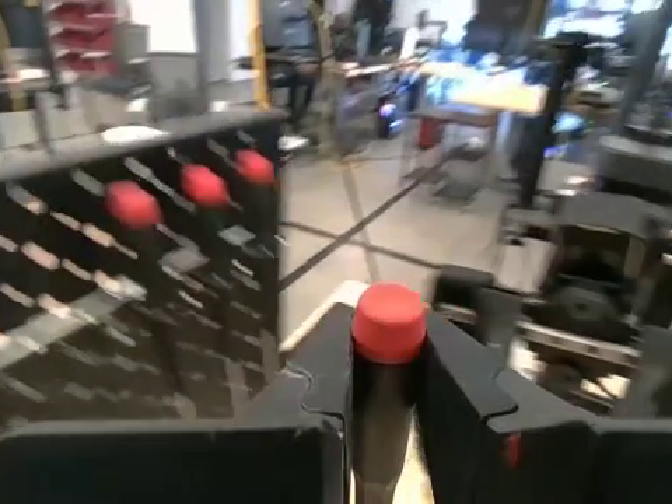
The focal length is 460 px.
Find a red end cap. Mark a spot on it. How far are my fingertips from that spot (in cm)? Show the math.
Where the fingertips would meet: at (387, 336), depth ≈ 11.0 cm
Red end cap: at (203, 184), depth ≈ 20.7 cm
Forward = object depth - fingertip depth = 20.7 - 11.0 = 9.7 cm
Right of the fingertips ≈ -7.5 cm
Down from the fingertips ≈ -5.2 cm
Total distance = √(forward² + right² + down²) = √(9.7² + (-7.5)² + (-5.2)²) = 13.3 cm
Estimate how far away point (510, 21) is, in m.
4.731
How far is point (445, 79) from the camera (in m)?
5.012
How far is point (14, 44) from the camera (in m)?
2.169
